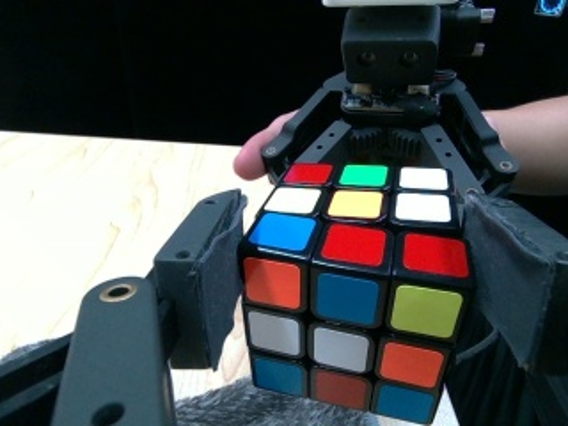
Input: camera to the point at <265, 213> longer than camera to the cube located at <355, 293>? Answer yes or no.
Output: Yes
